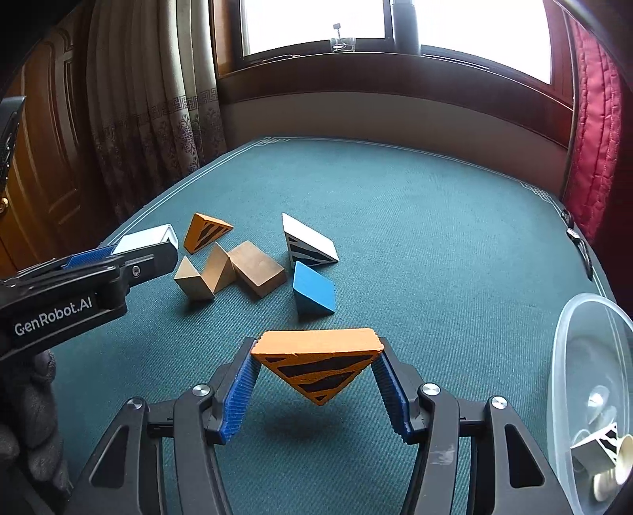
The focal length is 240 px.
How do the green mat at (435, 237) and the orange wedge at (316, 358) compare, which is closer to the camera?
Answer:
orange wedge
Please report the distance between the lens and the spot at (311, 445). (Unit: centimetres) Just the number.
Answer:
11.5
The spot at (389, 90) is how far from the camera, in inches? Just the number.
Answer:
17.1
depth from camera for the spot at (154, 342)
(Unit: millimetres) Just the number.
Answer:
165
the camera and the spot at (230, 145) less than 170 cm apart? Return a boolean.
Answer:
true
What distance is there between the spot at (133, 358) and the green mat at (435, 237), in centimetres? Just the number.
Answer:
31.2
